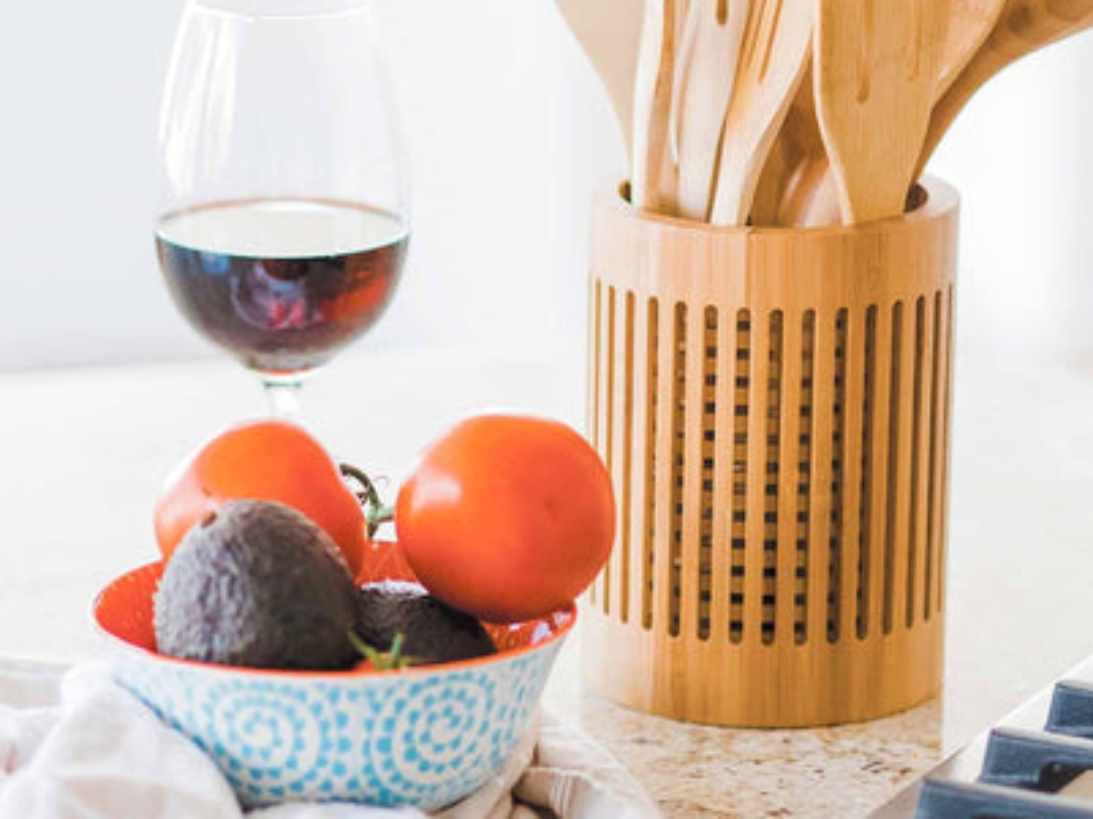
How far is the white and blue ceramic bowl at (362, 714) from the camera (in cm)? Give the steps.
Endpoints: (91, 617), (551, 675)
Actual size ≈ 14.0 cm
Size in pixels = √((551 - 91)² + (675 - 617)²) = 464 px
Focal length ≈ 4430 px
Depth = focal length · actual size / size in pixels = 4430 · 14.0 / 464 = 133.7 cm
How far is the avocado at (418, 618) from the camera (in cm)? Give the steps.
Endpoints: (358, 633), (490, 634)
Actual size ≈ 4.0 cm
Size in pixels = √((490 - 358)² + (634 - 633)²) = 132 px
Depth = focal length · actual size / size in pixels = 4430 · 4.0 / 132 = 134.2 cm
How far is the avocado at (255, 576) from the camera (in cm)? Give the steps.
Endpoints: (154, 591), (357, 591)
Actual size ≈ 6.1 cm
Size in pixels = 357 - 154 = 203 px
Depth = focal length · actual size / size in pixels = 4430 · 6.1 / 203 = 133.1 cm
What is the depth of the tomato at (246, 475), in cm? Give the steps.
Endpoints: (153, 518), (365, 518)
Actual size ≈ 6.7 cm
Size in pixels = 365 - 153 = 212 px
Depth = focal length · actual size / size in pixels = 4430 · 6.7 / 212 = 140.0 cm
